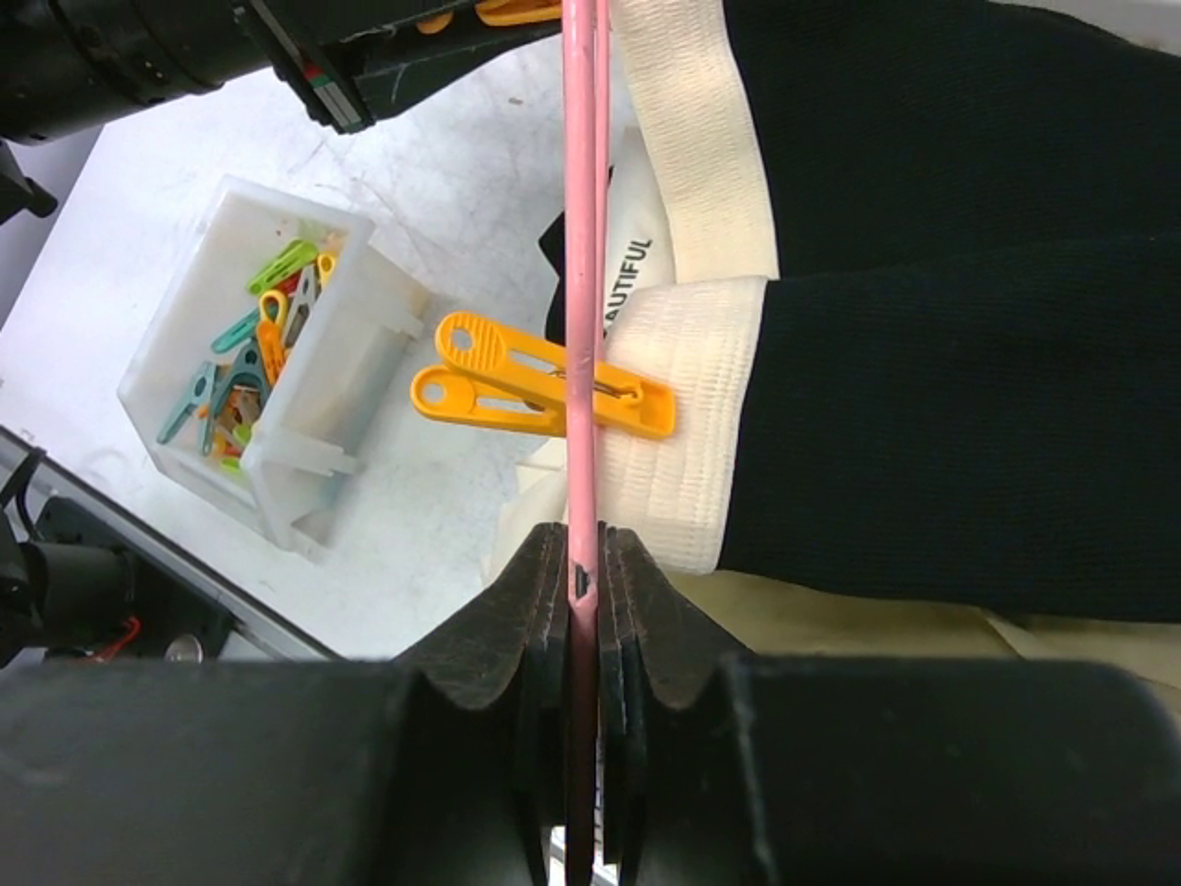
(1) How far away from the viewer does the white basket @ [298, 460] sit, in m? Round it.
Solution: 0.38 meters
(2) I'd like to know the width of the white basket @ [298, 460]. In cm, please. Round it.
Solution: 13 centimeters
